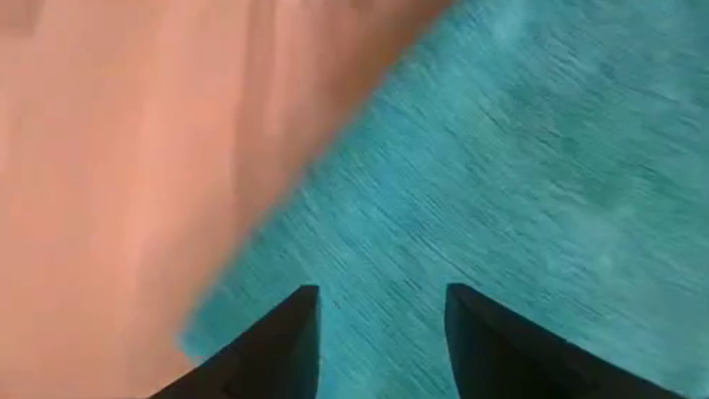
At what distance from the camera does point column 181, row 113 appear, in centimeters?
18 cm
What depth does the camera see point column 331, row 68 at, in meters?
0.19 m
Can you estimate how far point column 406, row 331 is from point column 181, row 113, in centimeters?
11 cm
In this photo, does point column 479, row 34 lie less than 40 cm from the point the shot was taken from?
Yes
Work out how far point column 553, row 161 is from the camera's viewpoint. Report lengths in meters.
0.18 m
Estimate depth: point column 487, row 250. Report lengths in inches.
6 in
